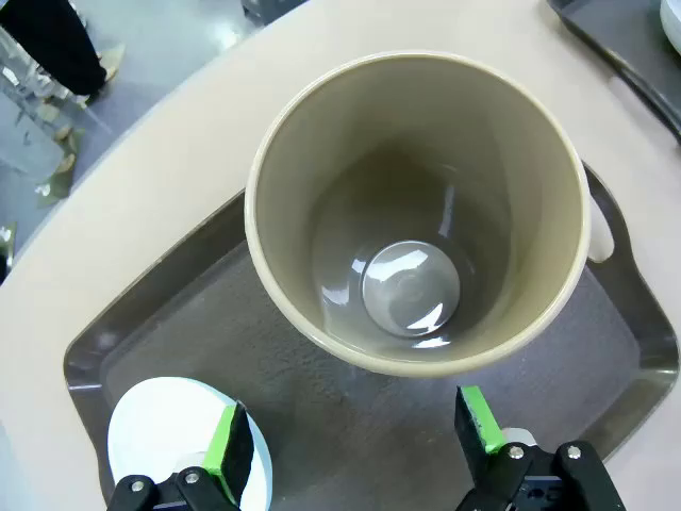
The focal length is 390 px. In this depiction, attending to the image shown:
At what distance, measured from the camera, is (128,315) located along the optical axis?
0.264 meters

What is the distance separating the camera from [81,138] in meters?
1.605

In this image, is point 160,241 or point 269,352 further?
point 160,241

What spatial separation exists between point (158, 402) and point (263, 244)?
0.554 feet

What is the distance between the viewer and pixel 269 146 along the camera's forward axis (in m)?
0.098

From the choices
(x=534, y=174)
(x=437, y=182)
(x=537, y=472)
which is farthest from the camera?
(x=437, y=182)

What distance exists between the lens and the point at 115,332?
0.874 feet

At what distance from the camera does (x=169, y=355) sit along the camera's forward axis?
263mm

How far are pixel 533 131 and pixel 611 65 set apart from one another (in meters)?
0.284

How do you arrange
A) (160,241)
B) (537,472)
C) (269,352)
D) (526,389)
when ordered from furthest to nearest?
(160,241) → (269,352) → (526,389) → (537,472)

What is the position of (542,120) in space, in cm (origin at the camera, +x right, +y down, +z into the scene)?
(5.5, -3.8, 9.0)

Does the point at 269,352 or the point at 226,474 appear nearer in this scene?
the point at 226,474

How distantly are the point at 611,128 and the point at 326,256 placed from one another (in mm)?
265

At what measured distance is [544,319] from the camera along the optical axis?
0.078m

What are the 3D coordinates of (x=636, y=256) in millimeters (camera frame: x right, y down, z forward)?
(218, -5, 224)

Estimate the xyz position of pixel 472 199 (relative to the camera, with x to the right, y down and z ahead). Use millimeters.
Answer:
(56, -26, 154)

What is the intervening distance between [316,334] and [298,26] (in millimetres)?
330

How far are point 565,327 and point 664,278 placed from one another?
0.332 feet

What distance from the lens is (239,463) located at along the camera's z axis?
109mm

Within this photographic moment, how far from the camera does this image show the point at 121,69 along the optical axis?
5.471 feet

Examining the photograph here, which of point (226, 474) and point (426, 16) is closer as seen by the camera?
point (226, 474)

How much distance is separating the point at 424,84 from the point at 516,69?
0.742 feet

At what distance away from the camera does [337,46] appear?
29.9 cm
